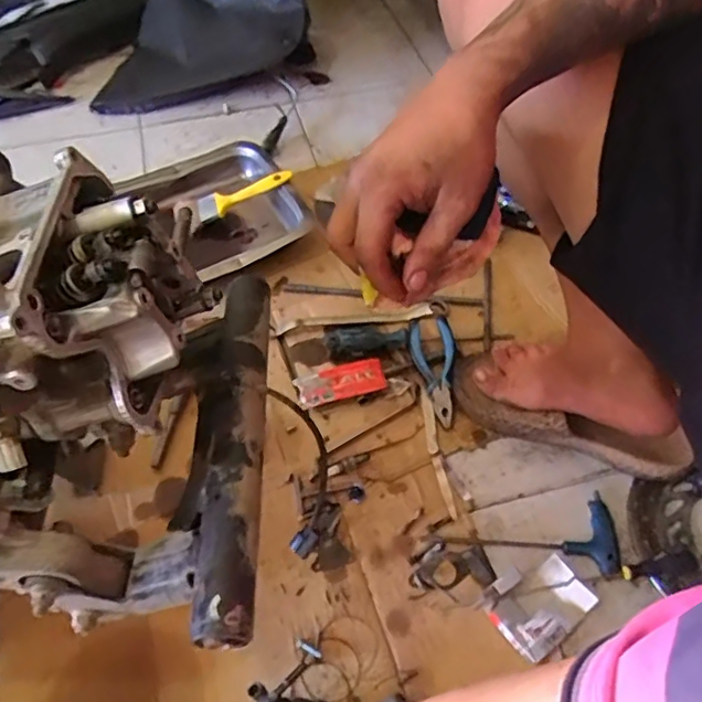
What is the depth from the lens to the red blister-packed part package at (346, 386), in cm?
78.7
